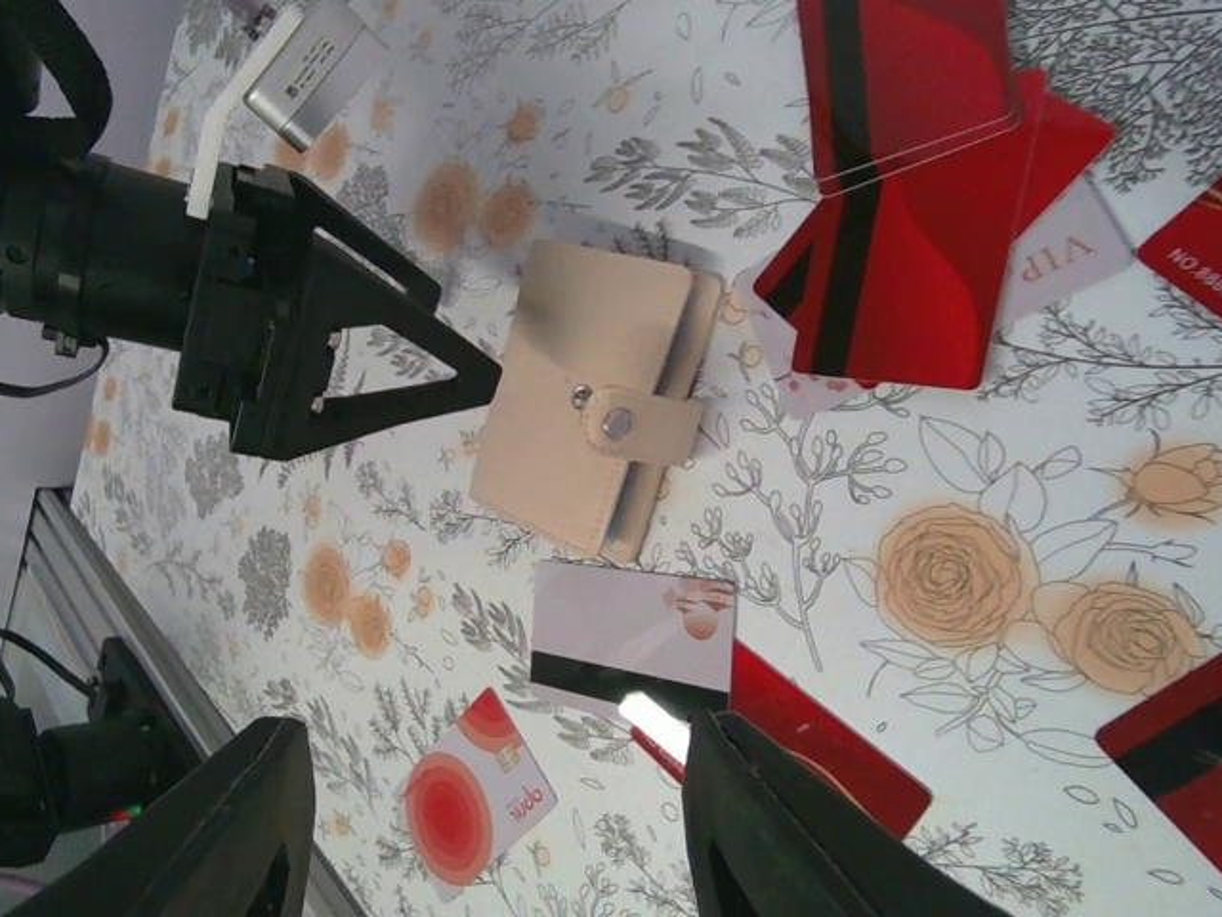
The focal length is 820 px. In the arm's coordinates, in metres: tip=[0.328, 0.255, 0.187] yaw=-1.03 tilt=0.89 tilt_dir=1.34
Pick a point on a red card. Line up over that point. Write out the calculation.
Red card: at (772, 702)
Spot straight below the gripper: (950, 647)
Offset right in the picture: about -0.052 m
Offset up in the picture: about -0.019 m
Picture right, in the arm's axes = (cos(yaw), sin(yaw)) = (cos(-1.03), sin(-1.03)) = (0.515, -0.857)
Picture up, in the arm's axes = (-sin(yaw), cos(yaw)) = (0.857, 0.515)
Move = offset right * picture right + offset up * picture up = -0.052 * (0.515, -0.857) + (-0.019) * (0.857, 0.515) = (-0.043, 0.035) m
Goal = tip + move = (0.328, 0.255) + (-0.043, 0.035) = (0.285, 0.290) m
Distance to move = sqrt((-0.043)^2 + 0.035^2) = 0.055 m
Lined up to begin with (within 0.02 m)? 0.055 >= 0.02, so no
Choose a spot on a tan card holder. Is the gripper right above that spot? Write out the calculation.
Tan card holder: at (592, 421)
Spot straight below the gripper: (950, 647)
Offset right in the picture: about -0.082 m
Offset up in the picture: about 0.068 m
Picture right, in the arm's axes = (cos(yaw), sin(yaw)) = (cos(-1.03), sin(-1.03)) = (0.515, -0.857)
Picture up, in the arm's axes = (-sin(yaw), cos(yaw)) = (0.857, 0.515)
Move = offset right * picture right + offset up * picture up = -0.082 * (0.515, -0.857) + 0.068 * (0.857, 0.515) = (0.016, 0.105) m
Goal = tip + move = (0.328, 0.255) + (0.016, 0.105) = (0.344, 0.360) m
Distance to move = sqrt(0.016^2 + 0.105^2) = 0.106 m
Lined up (within 0.02 m)? 0.106 >= 0.02, so no
